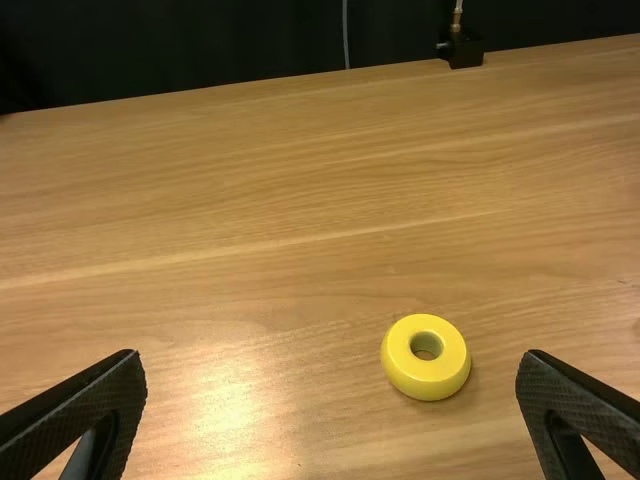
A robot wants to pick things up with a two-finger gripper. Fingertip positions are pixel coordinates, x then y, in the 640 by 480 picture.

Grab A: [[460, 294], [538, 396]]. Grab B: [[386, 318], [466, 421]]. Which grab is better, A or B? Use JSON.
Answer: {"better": "B", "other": "misses"}

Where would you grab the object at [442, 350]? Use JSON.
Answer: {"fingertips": [[364, 349], [487, 381]]}

